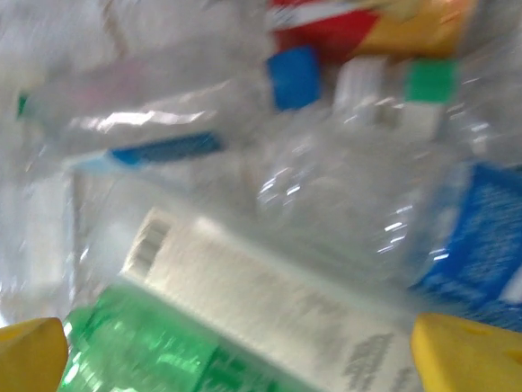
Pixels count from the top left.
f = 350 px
(1) After the wrist spins the camera half a turn around its viewing axis, where would the white-labelled bottle at 279,307 be relative to the green bottle at 172,369: left or right? Answer in JSON.
Solution: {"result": "left"}
(2) If you trim the photo inward from its right edge, which gets cut off first, the green bottle at 172,369 or the white-labelled bottle at 279,307? Answer in JSON.
Solution: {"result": "the white-labelled bottle"}
(3) With a dark bar growing down from the image's top, would the green bottle at 172,369 stay uncovered longer than the white-labelled bottle at 279,307? Answer in JSON.
Solution: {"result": "yes"}
